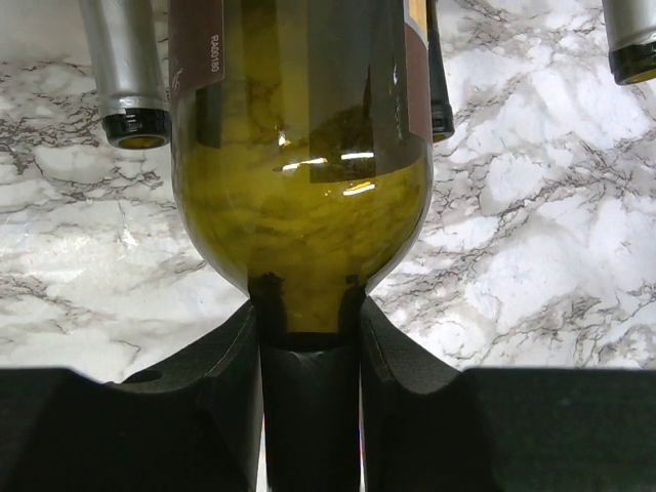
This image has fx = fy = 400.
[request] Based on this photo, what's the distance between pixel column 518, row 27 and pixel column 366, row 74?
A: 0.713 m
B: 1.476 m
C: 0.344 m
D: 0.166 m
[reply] C
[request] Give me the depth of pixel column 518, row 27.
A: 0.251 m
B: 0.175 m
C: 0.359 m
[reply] C
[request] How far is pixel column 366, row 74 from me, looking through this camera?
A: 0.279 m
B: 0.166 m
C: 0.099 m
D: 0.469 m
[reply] C
